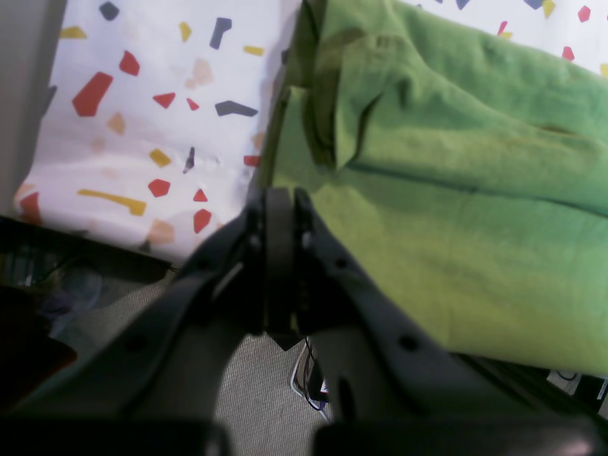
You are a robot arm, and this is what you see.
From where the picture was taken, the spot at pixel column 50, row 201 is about 140 mm away.
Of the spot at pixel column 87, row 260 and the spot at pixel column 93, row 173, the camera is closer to the spot at pixel column 93, row 173.
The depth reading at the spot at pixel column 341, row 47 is 148 mm.
